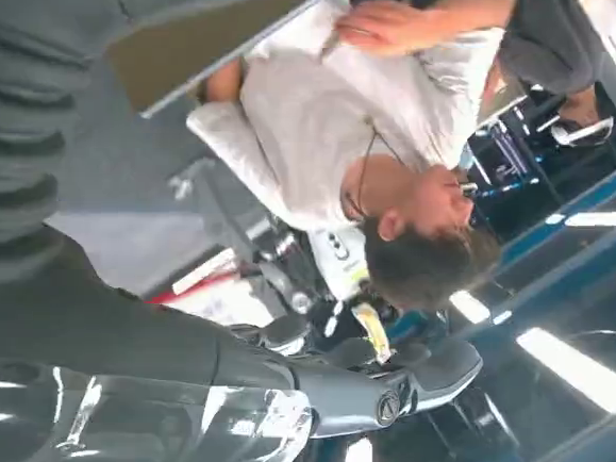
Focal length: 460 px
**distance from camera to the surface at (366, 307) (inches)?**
Approximately 80.6 inches.

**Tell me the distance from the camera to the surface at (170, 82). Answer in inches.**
About 10.7 inches.

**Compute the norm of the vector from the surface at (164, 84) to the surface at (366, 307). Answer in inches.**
Roughly 73.1 inches in a straight line.

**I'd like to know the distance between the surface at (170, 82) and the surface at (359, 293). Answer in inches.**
Around 75.6 inches, point to point.

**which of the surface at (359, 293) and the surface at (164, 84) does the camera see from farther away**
the surface at (359, 293)

